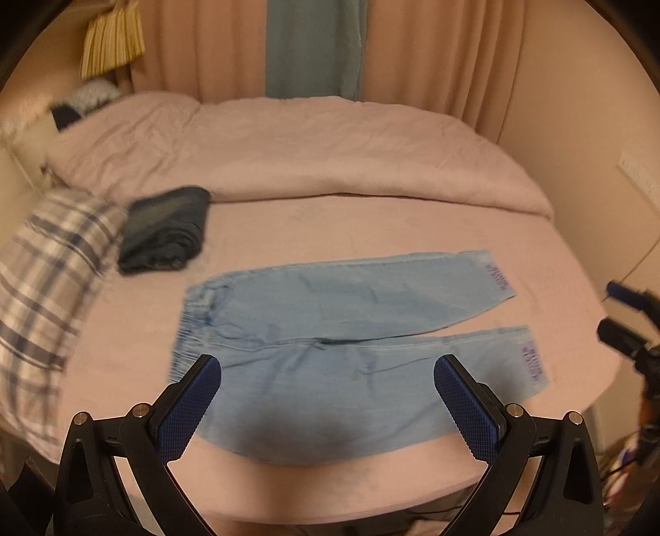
nearest pick (the spot at pixel [367, 173], the spot at pixel [304, 342]) = The spot at pixel [304, 342]
the spot at pixel [340, 274] ↔ the spot at pixel [528, 297] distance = 459 millimeters
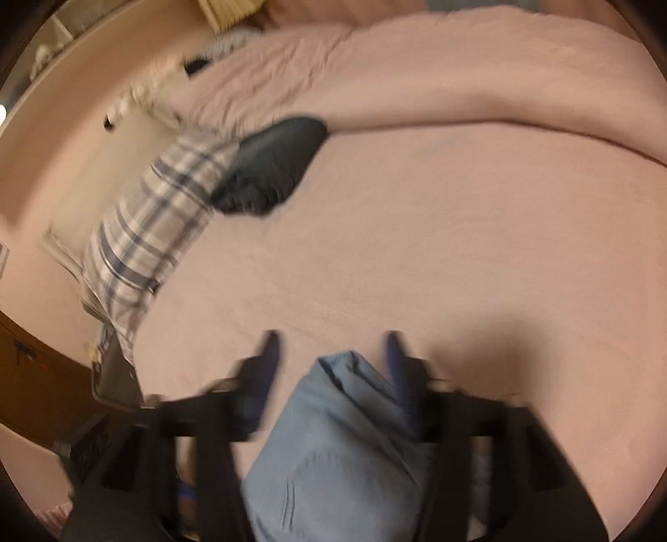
nearest pick (the spot at pixel [357, 183], the spot at pixel [157, 250]) = The spot at pixel [357, 183]
the spot at pixel [239, 414] ↔ the spot at pixel [329, 353] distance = 168 millimeters
